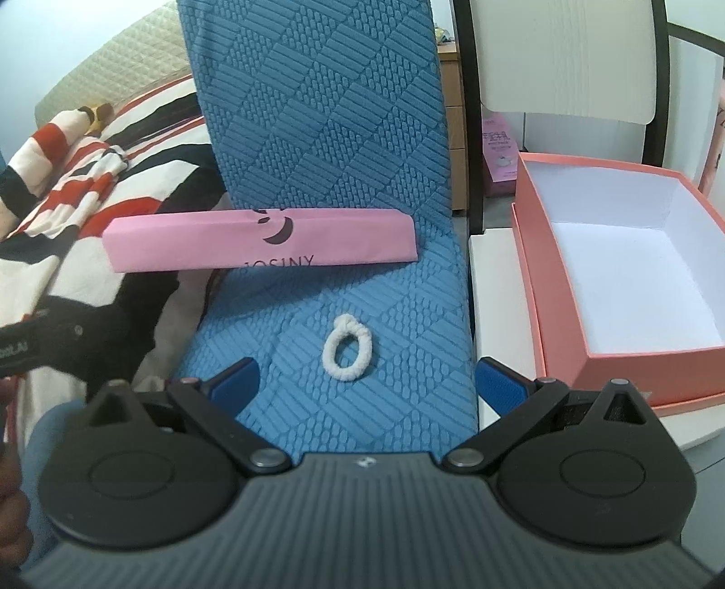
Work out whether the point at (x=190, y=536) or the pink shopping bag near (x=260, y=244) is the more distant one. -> The pink shopping bag near (x=260, y=244).
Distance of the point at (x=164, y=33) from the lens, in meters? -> 0.838 meters.
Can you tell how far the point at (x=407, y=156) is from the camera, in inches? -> 16.5 inches.
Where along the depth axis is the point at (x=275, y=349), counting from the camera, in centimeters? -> 37.5 centimeters.
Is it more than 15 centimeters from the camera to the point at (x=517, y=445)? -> No.
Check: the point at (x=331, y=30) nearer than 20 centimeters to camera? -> No.
